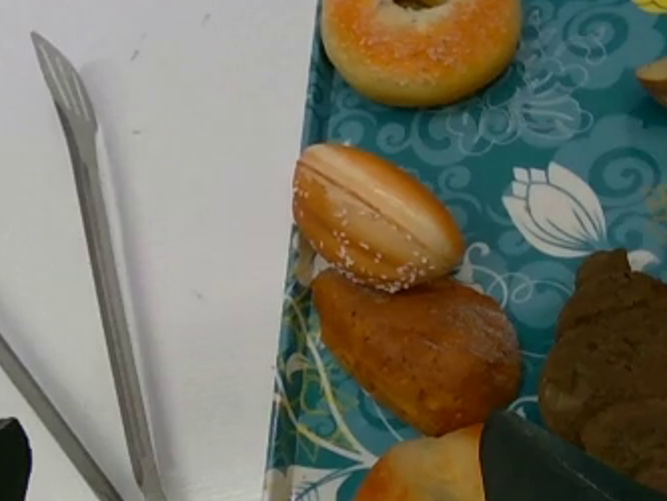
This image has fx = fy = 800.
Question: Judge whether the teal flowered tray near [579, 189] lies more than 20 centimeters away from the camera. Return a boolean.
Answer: true

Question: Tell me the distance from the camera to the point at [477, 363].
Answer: 30.1 centimeters

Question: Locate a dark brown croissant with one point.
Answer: [649, 381]

